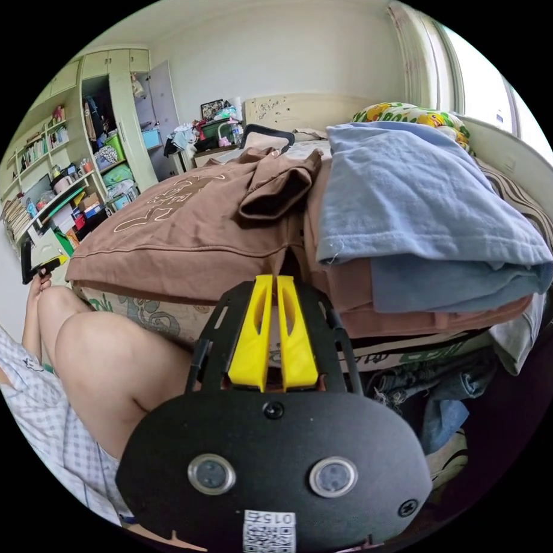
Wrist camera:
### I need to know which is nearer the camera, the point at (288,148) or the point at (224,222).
Of the point at (288,148) and the point at (224,222), nearest the camera position is the point at (224,222).

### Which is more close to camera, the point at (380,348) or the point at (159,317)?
Of the point at (380,348) and the point at (159,317), the lower depth value goes to the point at (380,348).

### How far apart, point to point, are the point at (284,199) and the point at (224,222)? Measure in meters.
The direct distance between the point at (284,199) and the point at (224,222) works out to 0.102 m.

